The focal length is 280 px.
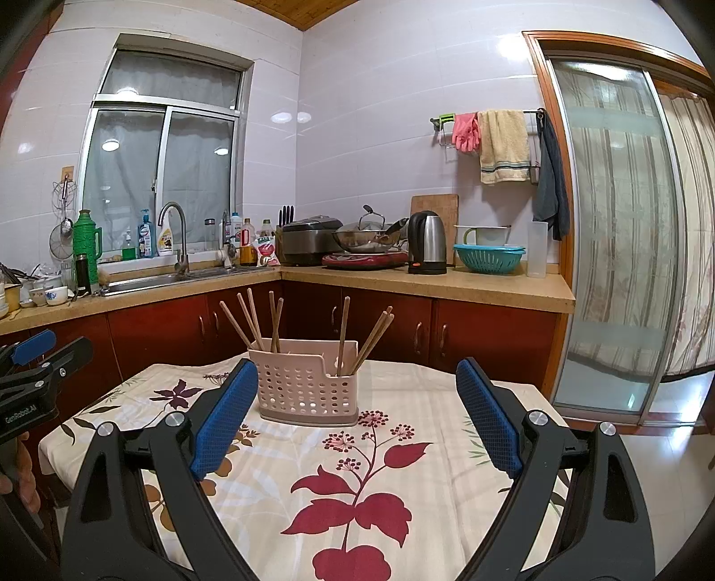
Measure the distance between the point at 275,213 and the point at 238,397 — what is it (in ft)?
6.174

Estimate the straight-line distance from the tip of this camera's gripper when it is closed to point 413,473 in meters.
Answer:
0.318

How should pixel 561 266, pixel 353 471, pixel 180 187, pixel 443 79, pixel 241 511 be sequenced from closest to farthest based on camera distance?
pixel 241 511 → pixel 353 471 → pixel 561 266 → pixel 443 79 → pixel 180 187

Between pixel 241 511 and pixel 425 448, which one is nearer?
pixel 241 511

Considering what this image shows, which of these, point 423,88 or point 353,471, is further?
point 423,88

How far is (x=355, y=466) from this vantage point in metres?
0.352

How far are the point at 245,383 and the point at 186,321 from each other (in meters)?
0.977

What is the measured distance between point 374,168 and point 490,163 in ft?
2.270

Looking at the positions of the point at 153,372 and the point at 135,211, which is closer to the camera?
the point at 153,372

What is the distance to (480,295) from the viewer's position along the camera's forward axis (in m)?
0.701

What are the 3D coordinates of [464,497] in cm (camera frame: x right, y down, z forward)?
(14.1, 27.9, 27.0)

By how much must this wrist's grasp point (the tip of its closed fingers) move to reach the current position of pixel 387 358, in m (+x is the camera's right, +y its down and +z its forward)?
(0.097, 0.204, 0.796)

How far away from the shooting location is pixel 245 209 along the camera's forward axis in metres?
1.626

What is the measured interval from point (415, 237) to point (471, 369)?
89.6cm

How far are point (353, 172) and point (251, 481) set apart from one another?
162.6 centimetres

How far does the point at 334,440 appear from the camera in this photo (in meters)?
0.412

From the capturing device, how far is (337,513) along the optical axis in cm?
26.1

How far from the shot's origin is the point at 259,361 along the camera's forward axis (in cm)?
43.7

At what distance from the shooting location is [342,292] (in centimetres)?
102.0

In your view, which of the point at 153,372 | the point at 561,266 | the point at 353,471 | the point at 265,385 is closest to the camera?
the point at 353,471

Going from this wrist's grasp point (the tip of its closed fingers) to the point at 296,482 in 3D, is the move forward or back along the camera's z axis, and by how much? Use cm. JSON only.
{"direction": "forward", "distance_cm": 18.5}

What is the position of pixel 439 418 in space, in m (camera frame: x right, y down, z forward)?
(0.152, 0.244, 0.461)

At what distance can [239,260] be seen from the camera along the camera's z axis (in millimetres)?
1486

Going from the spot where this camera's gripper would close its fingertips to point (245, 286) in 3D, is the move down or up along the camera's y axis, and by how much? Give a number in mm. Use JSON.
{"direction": "up", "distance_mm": 42}

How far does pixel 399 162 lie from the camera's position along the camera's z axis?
139.7 centimetres

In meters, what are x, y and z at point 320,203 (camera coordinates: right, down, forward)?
(-0.258, -0.571, 1.787)

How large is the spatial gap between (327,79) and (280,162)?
73.6 centimetres
